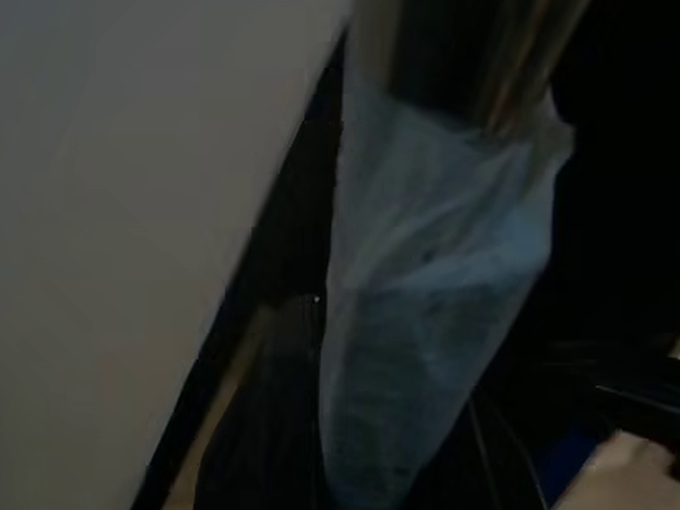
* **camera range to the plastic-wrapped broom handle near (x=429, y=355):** 6cm
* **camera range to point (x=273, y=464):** 6cm
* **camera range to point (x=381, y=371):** 6cm
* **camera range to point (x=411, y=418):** 6cm
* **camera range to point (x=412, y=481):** 7cm
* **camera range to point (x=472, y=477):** 7cm
